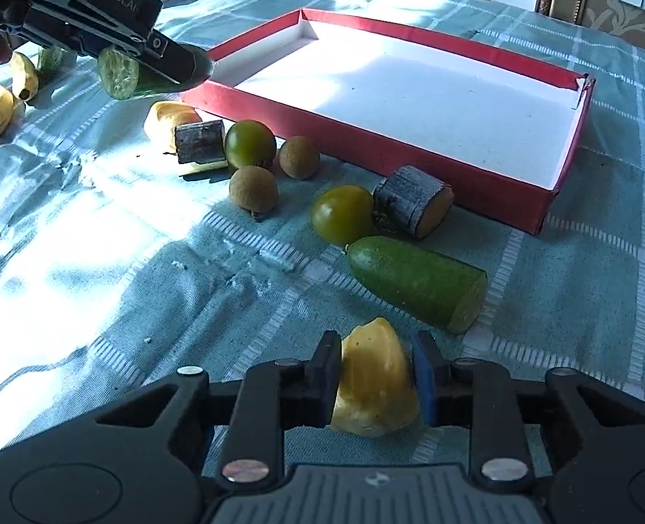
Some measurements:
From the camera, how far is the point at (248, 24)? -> Its depth is about 49.8 centimeters.
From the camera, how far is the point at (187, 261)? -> Its depth is about 24.0 centimeters.
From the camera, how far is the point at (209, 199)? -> Its depth is about 27.8 centimeters.
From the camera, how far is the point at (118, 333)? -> Its depth is about 21.3 centimeters.
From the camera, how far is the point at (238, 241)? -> Its depth is about 25.3 centimeters.
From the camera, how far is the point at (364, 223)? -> Its depth is about 23.0 centimeters.
